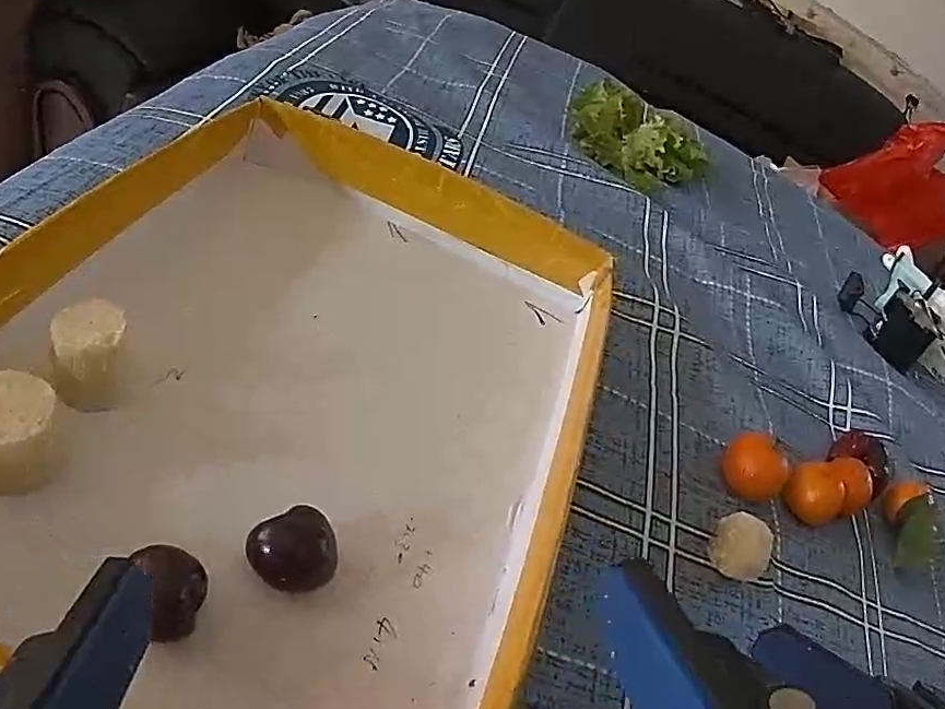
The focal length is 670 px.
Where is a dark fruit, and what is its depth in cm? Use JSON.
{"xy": [292, 547], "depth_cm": 20.6}
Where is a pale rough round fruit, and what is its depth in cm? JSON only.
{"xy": [7, 420], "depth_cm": 19.5}
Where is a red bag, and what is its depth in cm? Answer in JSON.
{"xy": [893, 192], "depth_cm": 99.5}
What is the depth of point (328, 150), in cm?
37.7
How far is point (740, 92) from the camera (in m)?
1.30
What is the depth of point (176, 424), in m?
0.25
